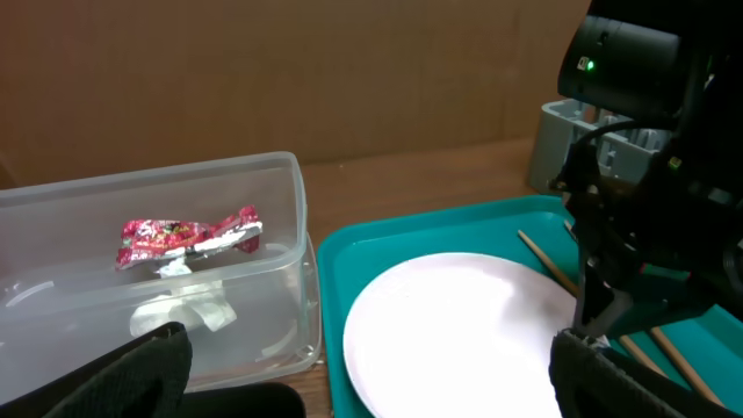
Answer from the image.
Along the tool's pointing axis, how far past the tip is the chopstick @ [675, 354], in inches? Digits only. 4.8
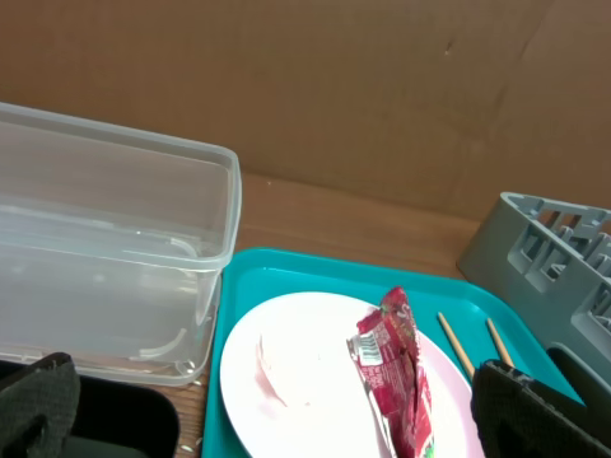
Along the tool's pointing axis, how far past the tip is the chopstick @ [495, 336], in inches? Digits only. 9.5
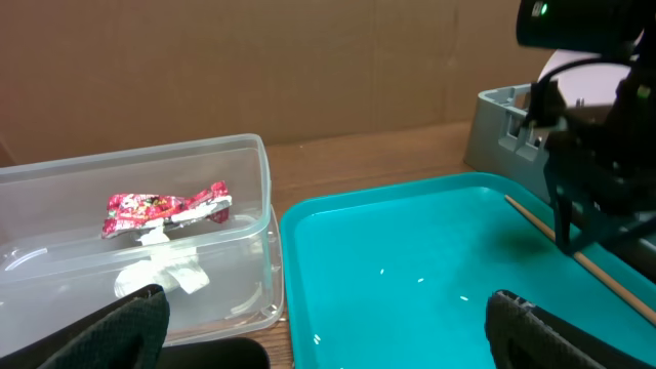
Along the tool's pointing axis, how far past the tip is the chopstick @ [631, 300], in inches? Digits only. 5.4
